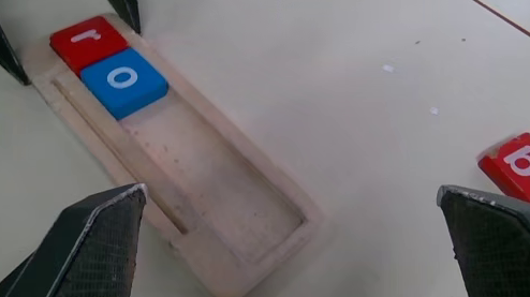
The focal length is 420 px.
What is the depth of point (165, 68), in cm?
21.0
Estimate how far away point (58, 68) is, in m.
0.20
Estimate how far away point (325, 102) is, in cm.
20.2
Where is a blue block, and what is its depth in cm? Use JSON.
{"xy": [124, 82], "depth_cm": 19.8}
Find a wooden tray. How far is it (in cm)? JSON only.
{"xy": [232, 213], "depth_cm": 17.2}
